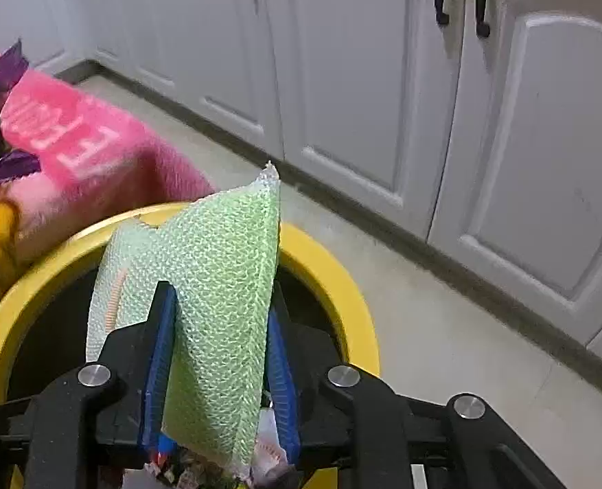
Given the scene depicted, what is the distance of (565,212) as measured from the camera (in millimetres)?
541

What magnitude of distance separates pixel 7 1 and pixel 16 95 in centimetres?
131.9

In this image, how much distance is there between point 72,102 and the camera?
0.363 metres

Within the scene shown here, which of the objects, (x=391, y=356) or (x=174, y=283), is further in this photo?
(x=391, y=356)

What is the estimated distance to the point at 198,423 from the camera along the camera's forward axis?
4.41 inches

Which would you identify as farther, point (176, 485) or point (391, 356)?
point (391, 356)

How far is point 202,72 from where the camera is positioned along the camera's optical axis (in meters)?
1.026

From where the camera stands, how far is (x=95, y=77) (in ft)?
5.236

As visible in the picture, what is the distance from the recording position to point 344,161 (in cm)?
85.0

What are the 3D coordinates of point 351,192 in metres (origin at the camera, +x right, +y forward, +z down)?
(0.108, 0.895, -0.108)

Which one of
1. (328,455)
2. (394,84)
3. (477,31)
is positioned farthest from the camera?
(394,84)

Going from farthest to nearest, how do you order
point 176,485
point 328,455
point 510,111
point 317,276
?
point 510,111
point 176,485
point 317,276
point 328,455

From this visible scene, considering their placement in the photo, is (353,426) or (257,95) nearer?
(353,426)

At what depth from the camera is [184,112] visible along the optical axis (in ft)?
4.138

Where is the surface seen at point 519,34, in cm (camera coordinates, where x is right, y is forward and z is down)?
(29.1, 43.5, -24.6)

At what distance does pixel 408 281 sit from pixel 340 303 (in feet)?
2.105

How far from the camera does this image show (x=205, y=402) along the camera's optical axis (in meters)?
0.110

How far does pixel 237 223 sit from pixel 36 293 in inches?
9.53

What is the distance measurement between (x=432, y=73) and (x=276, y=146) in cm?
50.2

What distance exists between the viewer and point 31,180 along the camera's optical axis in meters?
0.281

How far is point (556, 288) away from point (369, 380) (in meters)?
0.697

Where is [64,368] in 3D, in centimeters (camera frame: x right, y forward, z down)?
(-19.5, 30.9, 11.3)

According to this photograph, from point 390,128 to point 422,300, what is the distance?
1.152ft
